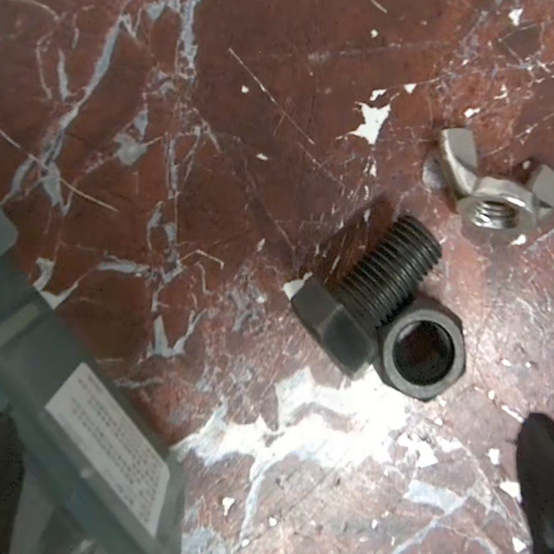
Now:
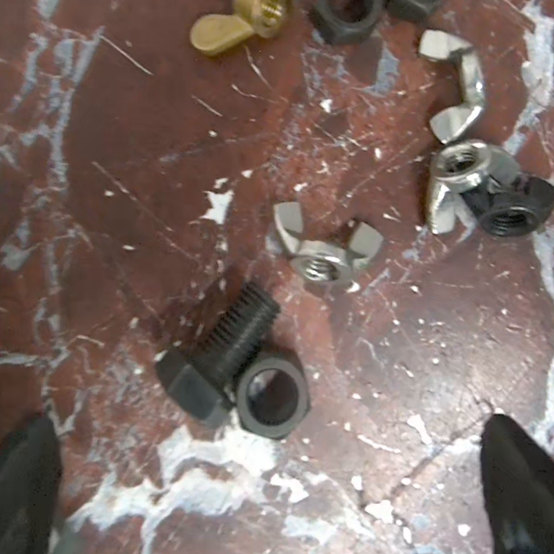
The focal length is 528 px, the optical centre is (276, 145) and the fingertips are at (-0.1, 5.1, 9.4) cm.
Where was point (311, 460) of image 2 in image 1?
[445, 425]
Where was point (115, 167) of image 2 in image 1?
[254, 58]
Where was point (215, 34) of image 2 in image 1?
out of view
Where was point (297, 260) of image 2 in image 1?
[468, 199]
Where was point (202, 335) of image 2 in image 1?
[339, 270]
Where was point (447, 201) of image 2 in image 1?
out of view
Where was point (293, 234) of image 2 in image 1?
[469, 168]
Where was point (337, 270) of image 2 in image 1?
[517, 217]
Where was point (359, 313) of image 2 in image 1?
[522, 270]
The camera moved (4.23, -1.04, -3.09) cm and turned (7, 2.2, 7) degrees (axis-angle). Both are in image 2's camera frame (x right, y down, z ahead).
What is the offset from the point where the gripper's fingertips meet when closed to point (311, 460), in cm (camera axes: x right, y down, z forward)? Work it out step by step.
Same point in image 1: (445, 425)
Lens distortion: small
Corrected for the turn = (445, 425) rotated by (-7, -2.2, -7) degrees = (473, 485)
Parallax in x = 473 - 311 = 162 px
Pixels from centre = 473 - 276 = 197 px
Depth = (focal length × move right - pixels from centre × move ahead) / parallax = (528 × 4.23 - 197 × (-3.09)) / 162 = (2233.44 - (-608.73)) / 162 = 2842.17 / 162 = 17.5 cm
Right of the camera ≈ 1.2 cm
Down from the camera ≈ 9.8 cm
Offset = (right, down, depth) - fingertips = (1.2, 9.8, 17.5) - (-0.1, 5.1, 9.4) = (1.3, 4.7, 8.1) cm
Between the fingers? no
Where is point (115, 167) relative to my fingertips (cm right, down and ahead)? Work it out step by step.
Same point in image 1: (254, 58)
Lens distortion: small
Corrected for the turn = (254, 58) rotated by (-7, -2.2, -7) degrees = (228, 127)
Parallax in x = 228 - 115 = 113 px
Pixels from centre = 228 - 276 = -48 px
Depth = (focal length × move right - pixels from centre × move ahead) / parallax = (528 × 4.23 - (-48) × (-3.09)) / 113 = (2233.44 - 148.32) / 113 = 2085.12 / 113 = 18.5 cm
Right of the camera = (x - centre x) × depth / focal length = (115 - 276) × 18.5 / 528 = -5.6 cm
Down from the camera = (y - centre y) × depth / focal length = (167 - 145) × 18.5 / 528 = 0.8 cm
Offset = (right, down, depth) - fingertips = (-5.6, 0.8, 18.5) - (-0.1, 5.1, 9.4) = (-5.5, -4.3, 9.1) cm
Between the fingers? no
